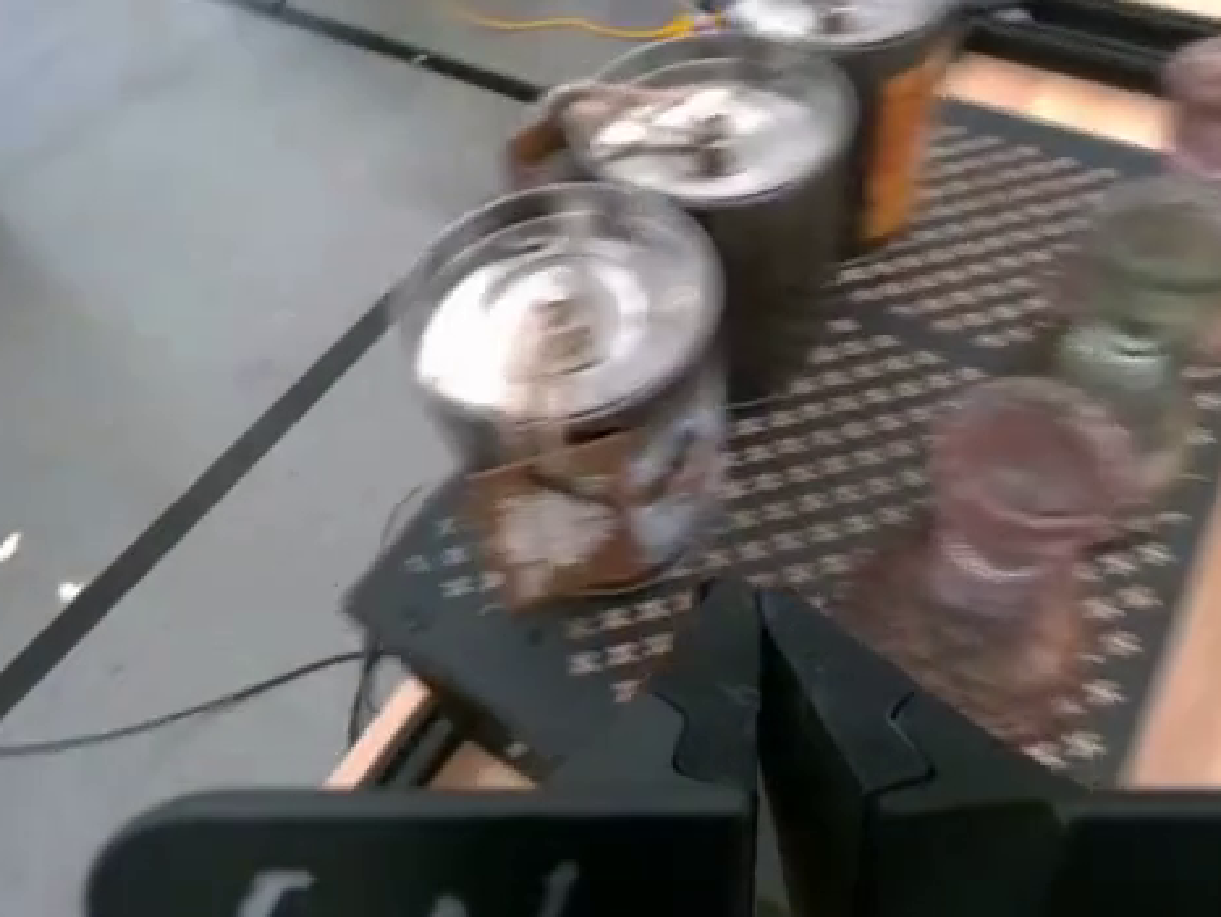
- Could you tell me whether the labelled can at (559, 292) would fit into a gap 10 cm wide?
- Yes
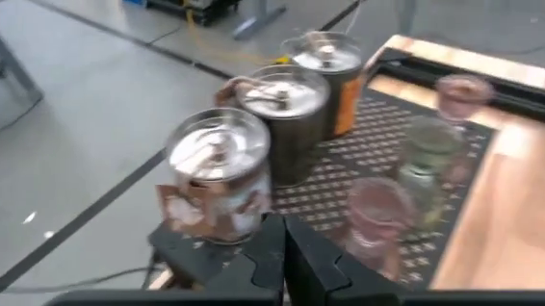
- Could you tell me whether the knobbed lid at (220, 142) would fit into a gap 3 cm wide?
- No
